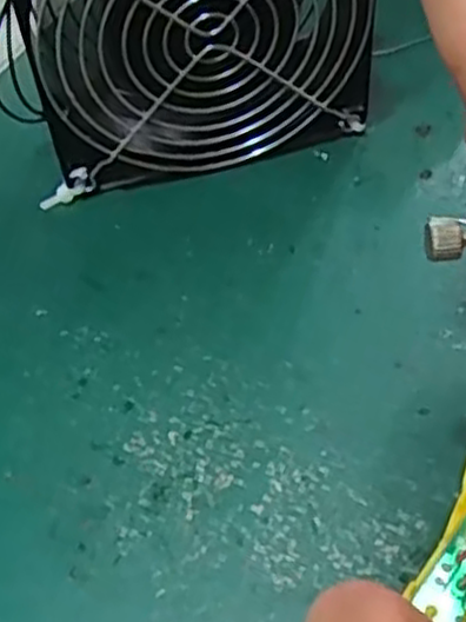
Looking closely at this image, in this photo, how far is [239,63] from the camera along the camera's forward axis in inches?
11.24

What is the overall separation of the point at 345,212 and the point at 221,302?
2.34 inches

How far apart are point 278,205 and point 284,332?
0.193 ft

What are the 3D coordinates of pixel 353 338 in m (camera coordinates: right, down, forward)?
(0.039, 0.009, 0.274)

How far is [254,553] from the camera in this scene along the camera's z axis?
0.235 meters

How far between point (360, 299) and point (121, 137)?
10.3 centimetres

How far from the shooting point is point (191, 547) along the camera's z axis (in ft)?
0.780

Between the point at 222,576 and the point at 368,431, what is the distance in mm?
60

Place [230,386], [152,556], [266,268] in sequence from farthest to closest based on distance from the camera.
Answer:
[266,268] > [230,386] > [152,556]

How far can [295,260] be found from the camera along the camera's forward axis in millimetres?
295

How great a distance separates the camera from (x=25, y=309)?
11.43 inches

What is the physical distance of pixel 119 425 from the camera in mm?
261

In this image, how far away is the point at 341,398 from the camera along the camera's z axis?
0.857ft

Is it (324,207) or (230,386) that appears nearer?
(230,386)

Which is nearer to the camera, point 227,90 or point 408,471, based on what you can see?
point 408,471

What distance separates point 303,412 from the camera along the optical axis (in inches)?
10.22

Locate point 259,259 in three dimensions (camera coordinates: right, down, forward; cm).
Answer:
(0.9, -1.8, 29.7)

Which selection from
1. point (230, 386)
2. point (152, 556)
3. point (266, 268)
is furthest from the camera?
point (266, 268)

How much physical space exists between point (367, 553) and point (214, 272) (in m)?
0.109

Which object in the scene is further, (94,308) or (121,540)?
(94,308)

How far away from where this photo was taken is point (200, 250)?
300 millimetres

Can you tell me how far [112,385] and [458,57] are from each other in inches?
6.19

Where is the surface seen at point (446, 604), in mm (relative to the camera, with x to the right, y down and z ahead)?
(49, 67, 198)
